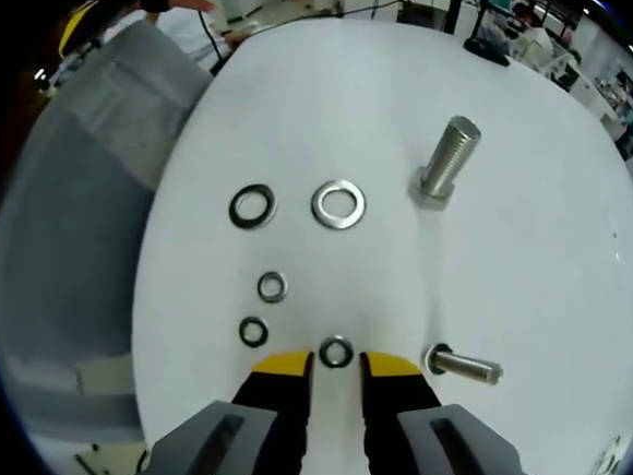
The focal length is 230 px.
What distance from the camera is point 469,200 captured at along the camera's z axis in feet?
0.472

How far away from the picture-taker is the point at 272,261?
0.461 feet

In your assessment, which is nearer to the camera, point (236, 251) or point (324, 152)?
point (236, 251)

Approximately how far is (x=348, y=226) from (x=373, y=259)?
0.026m

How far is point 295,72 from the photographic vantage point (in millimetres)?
219

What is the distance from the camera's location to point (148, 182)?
183mm

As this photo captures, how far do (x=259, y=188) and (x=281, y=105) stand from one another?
9.8 cm

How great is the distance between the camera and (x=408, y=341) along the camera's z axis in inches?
4.58

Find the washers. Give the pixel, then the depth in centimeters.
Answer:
(243, 334), 12.6 centimeters

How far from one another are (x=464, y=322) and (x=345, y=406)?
89mm

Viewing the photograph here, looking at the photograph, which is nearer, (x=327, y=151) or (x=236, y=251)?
(x=236, y=251)

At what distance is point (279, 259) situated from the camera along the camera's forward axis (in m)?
0.141

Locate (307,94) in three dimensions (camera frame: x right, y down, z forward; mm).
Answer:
(-11, -142, 198)

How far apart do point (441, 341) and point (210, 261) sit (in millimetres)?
157

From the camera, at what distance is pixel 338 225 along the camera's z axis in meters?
0.144

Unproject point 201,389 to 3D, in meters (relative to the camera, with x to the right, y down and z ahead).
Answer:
(-0.078, 0.098, 0.115)

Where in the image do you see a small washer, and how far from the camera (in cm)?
[336, 352], 11.8 cm

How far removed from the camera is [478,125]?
0.173 metres
